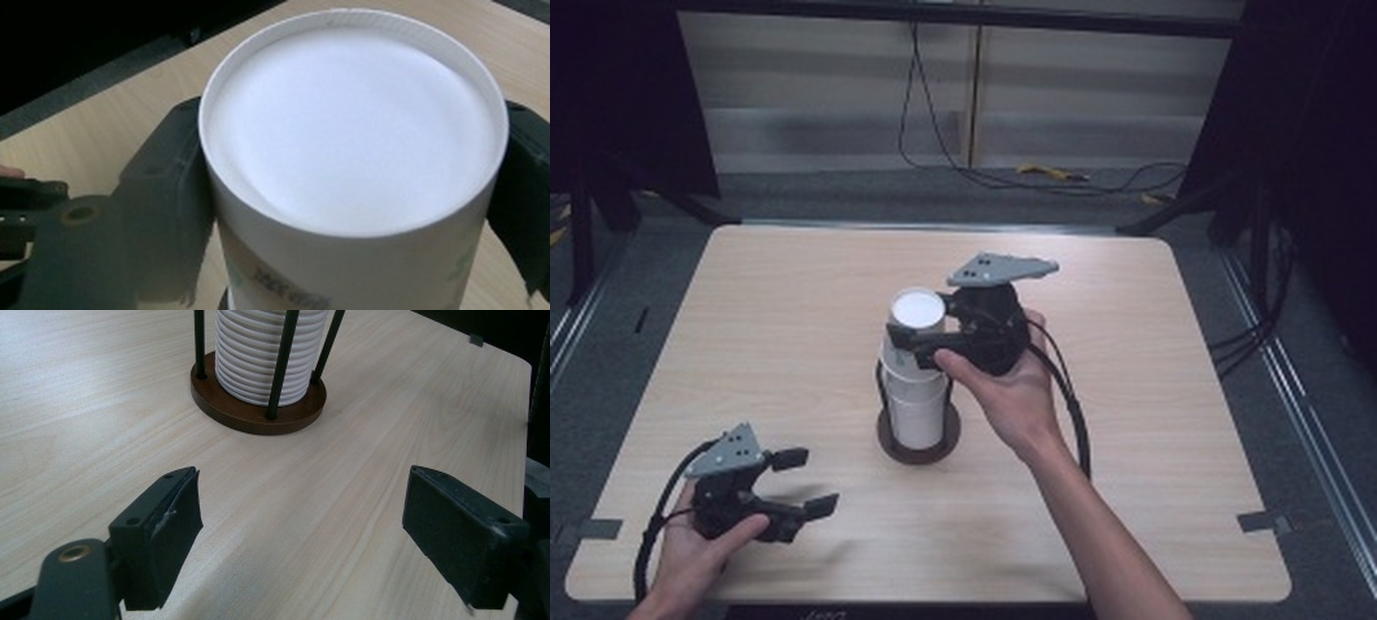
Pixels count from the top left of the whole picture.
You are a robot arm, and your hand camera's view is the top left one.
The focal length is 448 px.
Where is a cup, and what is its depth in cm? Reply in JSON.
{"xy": [352, 122], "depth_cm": 8.3}
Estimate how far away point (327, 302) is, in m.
0.075
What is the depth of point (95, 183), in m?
0.374
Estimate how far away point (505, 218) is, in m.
0.088
